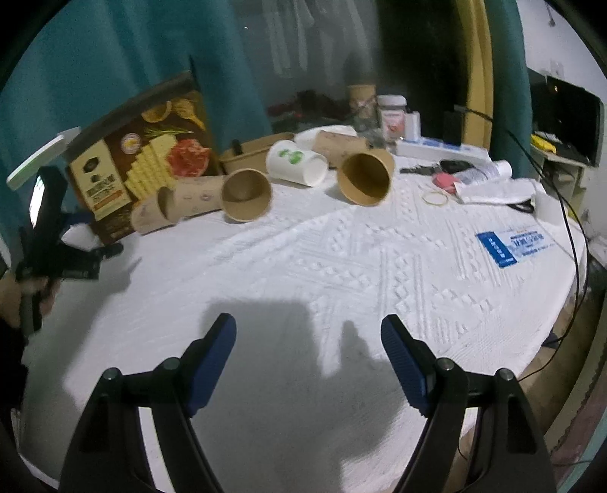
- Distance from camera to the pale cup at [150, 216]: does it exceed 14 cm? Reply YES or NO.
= YES
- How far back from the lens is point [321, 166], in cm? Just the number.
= 34.7
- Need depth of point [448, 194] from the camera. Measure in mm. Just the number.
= 274
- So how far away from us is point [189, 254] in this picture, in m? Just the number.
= 0.287
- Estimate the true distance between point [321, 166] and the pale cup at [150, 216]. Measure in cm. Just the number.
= 30.5
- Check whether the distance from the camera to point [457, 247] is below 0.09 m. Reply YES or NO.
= NO
